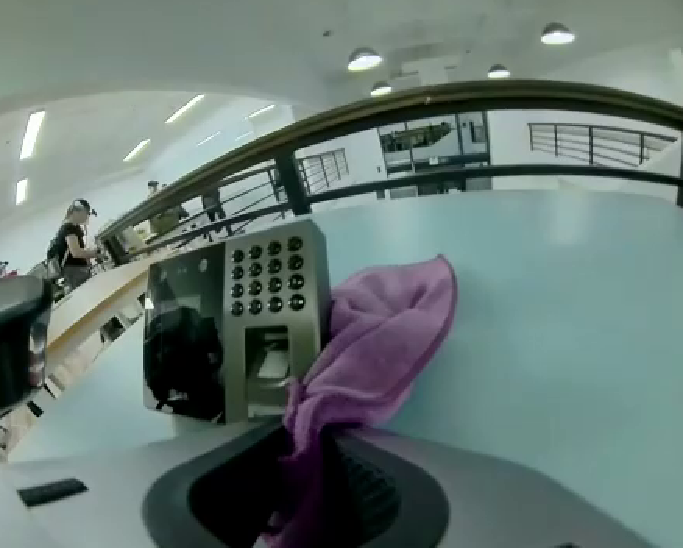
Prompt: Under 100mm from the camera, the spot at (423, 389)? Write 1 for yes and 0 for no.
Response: 0

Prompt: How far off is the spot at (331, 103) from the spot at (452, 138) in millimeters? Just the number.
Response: 3582

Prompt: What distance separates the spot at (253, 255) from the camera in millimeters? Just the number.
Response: 142

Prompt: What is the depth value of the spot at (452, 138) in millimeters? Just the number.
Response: 6354

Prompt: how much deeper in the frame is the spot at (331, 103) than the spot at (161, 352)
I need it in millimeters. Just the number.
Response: 5338

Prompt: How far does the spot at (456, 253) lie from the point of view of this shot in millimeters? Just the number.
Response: 308

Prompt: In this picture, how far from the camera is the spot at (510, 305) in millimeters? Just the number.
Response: 203

